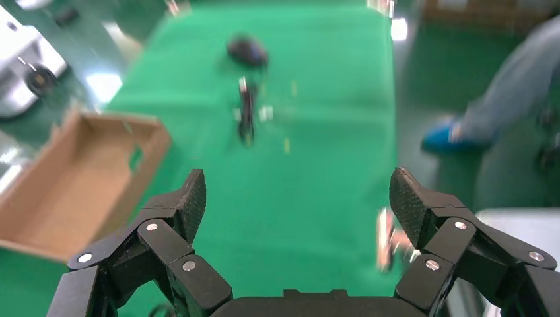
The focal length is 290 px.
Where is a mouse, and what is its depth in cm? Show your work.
Position in the image: (247, 51)
Edge pixels: (227, 44), (268, 58)
Apparent span = sqrt((268 - 227)^2 + (58 - 44)^2) = 43 px
Physical span: about 9.2 cm
Depth = focal length * physical span / apparent span = 290 * 9.2 / 43 = 62.0 cm
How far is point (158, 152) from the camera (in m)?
0.488
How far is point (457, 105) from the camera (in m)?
1.457
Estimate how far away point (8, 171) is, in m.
1.557
